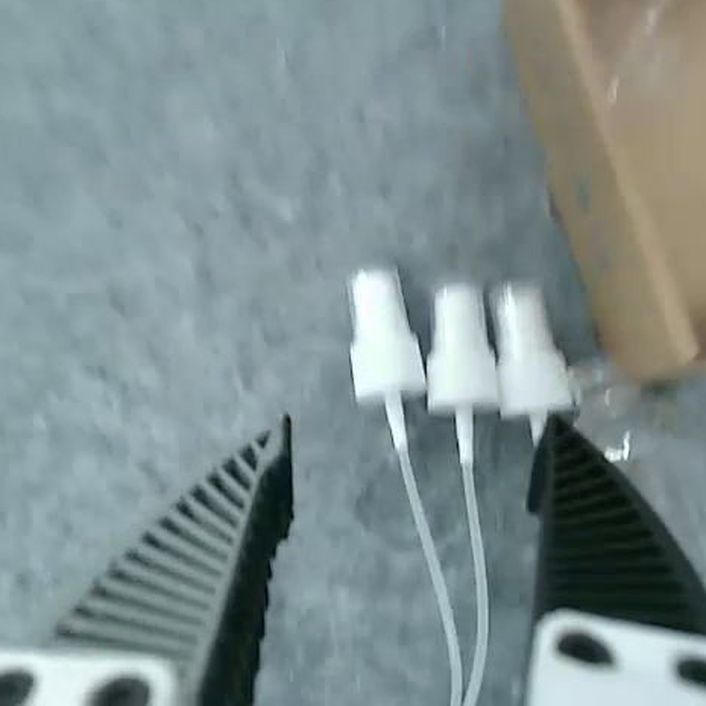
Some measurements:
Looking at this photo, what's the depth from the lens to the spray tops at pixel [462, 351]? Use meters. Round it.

0.20 meters

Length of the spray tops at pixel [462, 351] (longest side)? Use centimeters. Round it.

4 centimeters

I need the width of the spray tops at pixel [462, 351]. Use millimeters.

18 millimeters

